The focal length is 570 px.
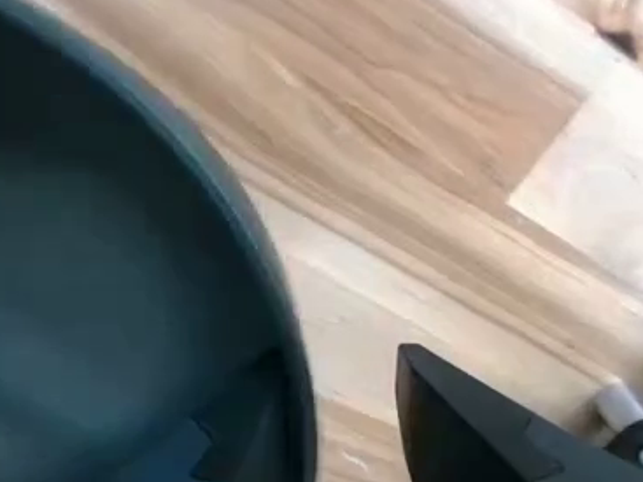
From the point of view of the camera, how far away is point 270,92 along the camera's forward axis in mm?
152

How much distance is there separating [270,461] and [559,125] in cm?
12.3

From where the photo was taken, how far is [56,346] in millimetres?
144

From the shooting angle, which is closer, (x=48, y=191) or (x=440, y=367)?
(x=440, y=367)

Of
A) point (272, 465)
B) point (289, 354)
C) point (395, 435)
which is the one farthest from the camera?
point (395, 435)

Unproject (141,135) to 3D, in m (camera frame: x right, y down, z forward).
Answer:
(-0.037, -0.022, 0.117)

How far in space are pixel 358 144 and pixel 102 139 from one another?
6.8 cm

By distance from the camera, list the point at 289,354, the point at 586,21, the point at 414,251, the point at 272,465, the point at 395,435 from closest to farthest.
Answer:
the point at 272,465 < the point at 289,354 < the point at 586,21 < the point at 414,251 < the point at 395,435

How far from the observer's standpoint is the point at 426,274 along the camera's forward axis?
0.17m

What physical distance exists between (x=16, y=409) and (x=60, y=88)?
8.7 cm

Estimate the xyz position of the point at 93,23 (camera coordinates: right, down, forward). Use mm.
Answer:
(-58, -55, 145)

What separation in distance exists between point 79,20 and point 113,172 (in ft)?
0.16

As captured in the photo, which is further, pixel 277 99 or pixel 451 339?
pixel 451 339

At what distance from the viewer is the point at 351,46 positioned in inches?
5.83

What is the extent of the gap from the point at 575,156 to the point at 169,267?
112 mm

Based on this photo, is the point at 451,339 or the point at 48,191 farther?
the point at 451,339

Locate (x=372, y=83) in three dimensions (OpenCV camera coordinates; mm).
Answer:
(13, -41, 151)

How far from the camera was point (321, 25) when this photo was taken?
0.480 ft

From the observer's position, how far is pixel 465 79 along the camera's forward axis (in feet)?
0.50

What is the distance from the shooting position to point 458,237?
167 mm

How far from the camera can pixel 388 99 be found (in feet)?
0.50

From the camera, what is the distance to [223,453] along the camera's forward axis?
63 mm

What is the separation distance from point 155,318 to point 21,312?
37mm
